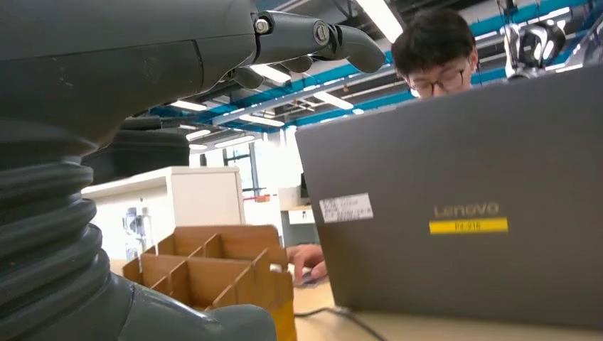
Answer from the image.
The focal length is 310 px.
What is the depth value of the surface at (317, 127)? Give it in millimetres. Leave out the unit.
344
